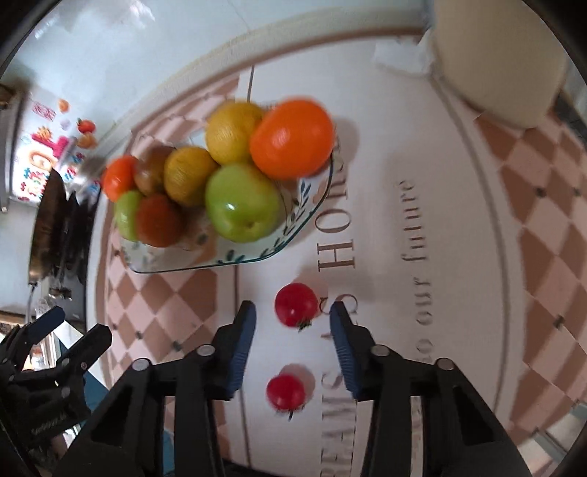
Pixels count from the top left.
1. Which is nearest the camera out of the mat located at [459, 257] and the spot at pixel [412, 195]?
The mat located at [459, 257].
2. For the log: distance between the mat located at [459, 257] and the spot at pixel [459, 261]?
~0.3 cm.
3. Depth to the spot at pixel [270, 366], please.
~17.0 cm.
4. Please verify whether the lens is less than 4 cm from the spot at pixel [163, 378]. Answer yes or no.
No.
